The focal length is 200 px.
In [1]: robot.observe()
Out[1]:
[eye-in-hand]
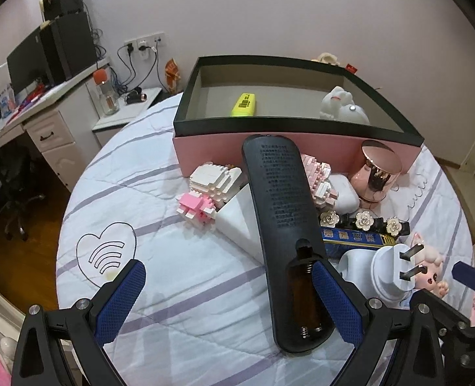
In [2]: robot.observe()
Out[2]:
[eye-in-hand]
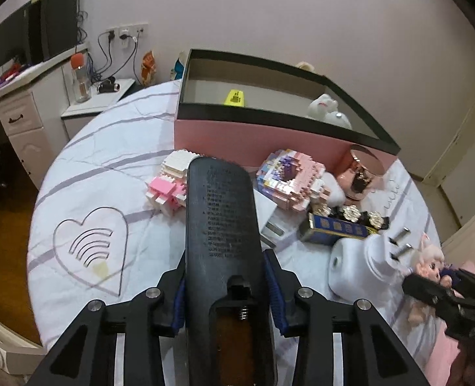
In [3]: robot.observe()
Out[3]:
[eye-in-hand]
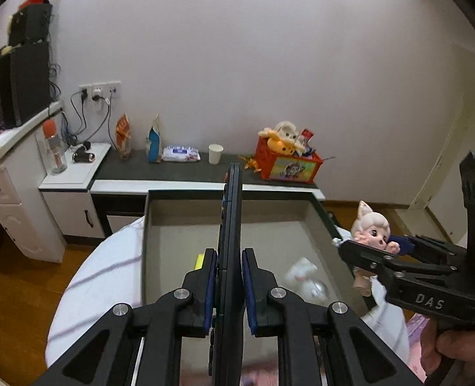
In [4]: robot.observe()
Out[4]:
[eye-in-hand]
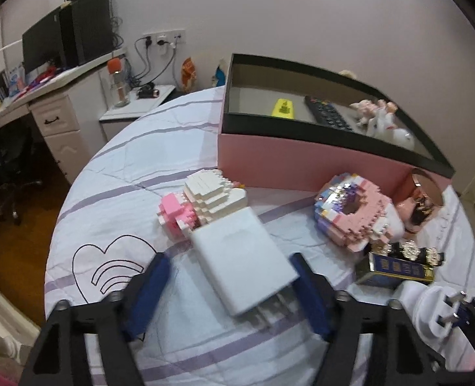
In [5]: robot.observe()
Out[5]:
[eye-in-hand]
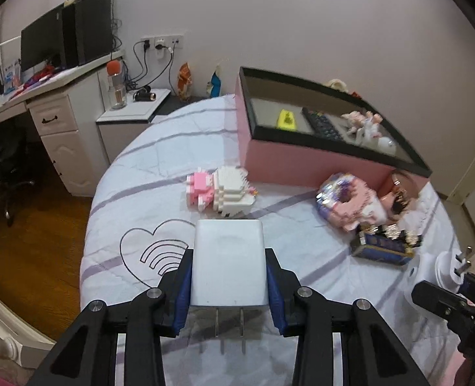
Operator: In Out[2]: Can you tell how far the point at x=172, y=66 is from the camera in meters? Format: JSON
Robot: {"value_m": 0.930}
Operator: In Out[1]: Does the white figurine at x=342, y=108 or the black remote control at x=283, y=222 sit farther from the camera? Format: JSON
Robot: {"value": "white figurine"}
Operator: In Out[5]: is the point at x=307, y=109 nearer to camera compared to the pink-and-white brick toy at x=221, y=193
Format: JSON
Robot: {"value": false}
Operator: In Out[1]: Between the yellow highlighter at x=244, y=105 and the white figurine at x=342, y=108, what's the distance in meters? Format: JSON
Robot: {"value_m": 0.124}
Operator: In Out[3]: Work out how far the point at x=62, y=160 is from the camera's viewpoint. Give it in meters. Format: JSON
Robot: {"value_m": 0.680}
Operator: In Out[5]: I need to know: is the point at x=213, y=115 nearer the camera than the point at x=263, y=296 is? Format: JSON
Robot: {"value": false}
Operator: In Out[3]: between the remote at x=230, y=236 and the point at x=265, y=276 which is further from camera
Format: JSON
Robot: {"value": "remote at x=230, y=236"}
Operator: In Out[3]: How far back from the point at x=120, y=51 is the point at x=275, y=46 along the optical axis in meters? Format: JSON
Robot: {"value_m": 0.149}
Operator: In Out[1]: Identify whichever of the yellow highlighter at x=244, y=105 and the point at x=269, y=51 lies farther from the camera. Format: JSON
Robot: {"value": "point at x=269, y=51"}
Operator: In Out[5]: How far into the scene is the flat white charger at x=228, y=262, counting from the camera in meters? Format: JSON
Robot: {"value_m": 0.101}
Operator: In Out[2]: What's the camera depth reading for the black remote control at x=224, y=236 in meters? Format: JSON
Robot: {"value_m": 0.101}
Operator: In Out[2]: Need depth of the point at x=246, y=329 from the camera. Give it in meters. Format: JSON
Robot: {"value_m": 0.077}
